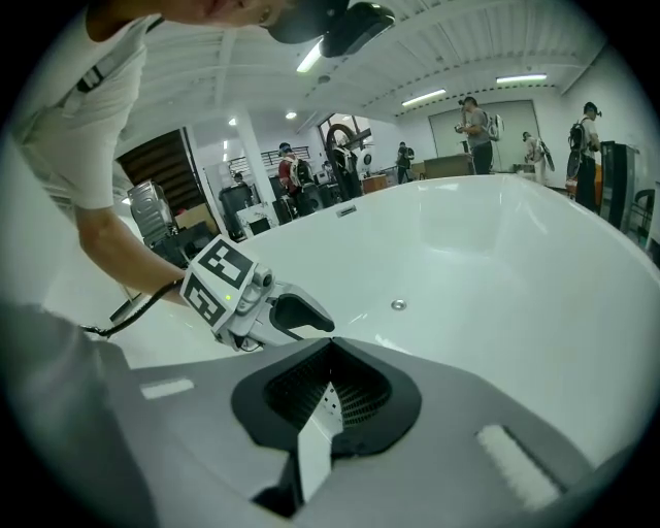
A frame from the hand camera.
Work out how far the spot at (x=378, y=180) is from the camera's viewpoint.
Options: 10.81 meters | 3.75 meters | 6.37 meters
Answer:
3.75 meters
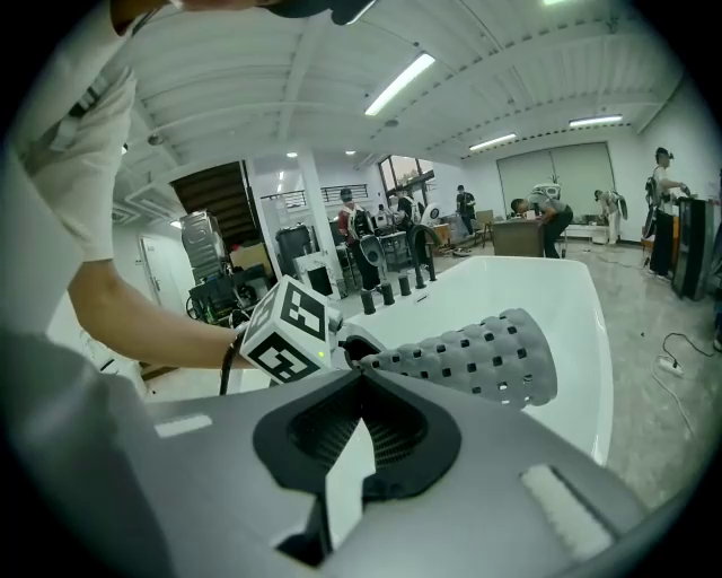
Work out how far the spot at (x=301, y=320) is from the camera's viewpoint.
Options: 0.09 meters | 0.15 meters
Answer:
0.15 meters
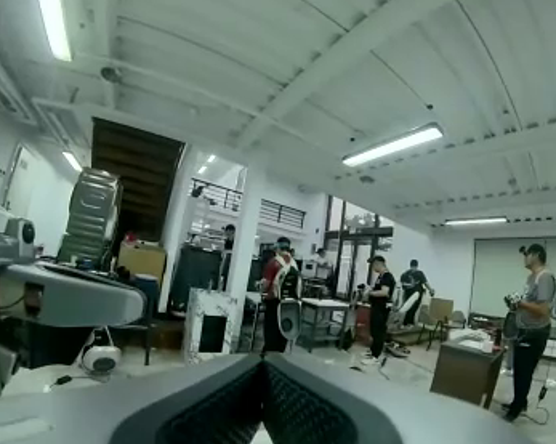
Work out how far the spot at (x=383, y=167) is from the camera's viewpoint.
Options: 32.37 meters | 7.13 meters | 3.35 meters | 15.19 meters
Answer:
3.35 meters
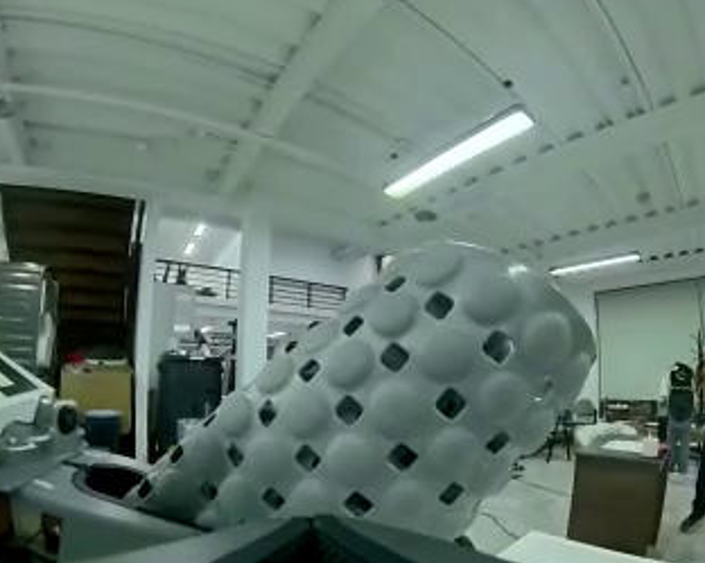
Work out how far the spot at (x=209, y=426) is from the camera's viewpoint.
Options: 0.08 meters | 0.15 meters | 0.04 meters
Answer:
0.15 meters
